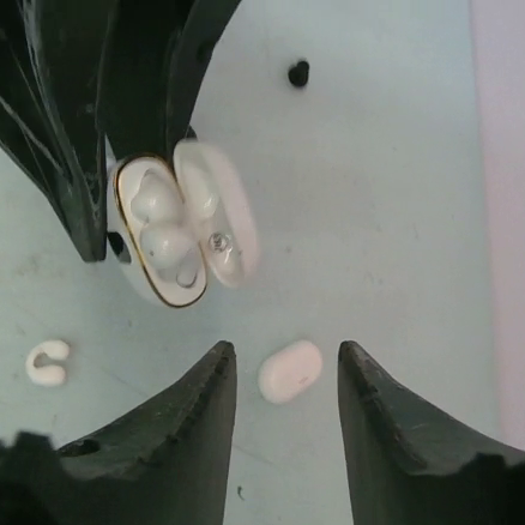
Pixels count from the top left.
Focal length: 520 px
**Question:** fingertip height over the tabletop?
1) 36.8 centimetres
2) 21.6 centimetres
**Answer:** 2) 21.6 centimetres

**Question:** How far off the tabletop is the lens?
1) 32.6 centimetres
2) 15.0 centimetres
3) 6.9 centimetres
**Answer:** 1) 32.6 centimetres

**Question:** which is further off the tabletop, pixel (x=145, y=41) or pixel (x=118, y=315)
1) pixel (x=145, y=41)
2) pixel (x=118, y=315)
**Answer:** 1) pixel (x=145, y=41)

